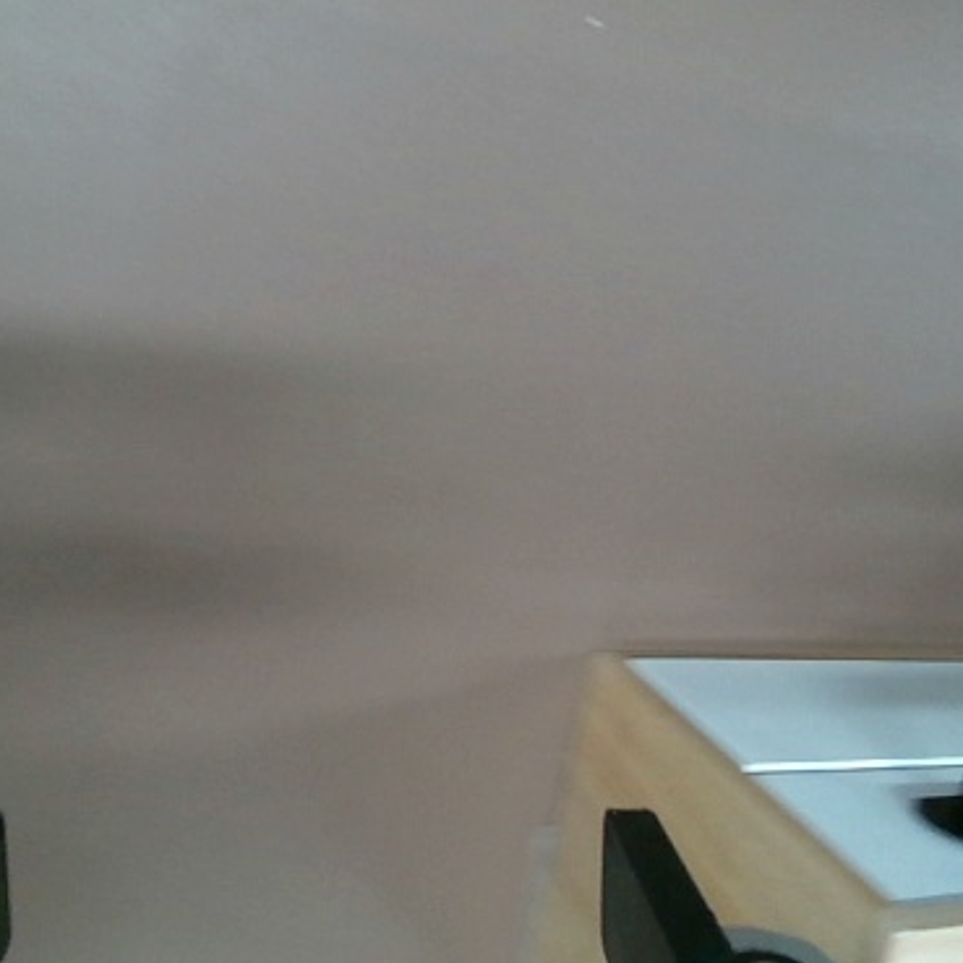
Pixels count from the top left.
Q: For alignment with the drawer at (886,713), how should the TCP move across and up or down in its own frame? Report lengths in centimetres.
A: 26.1 cm to the right, then 9.5 cm down
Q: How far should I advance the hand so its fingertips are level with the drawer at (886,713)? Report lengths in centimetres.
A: 32.0 cm
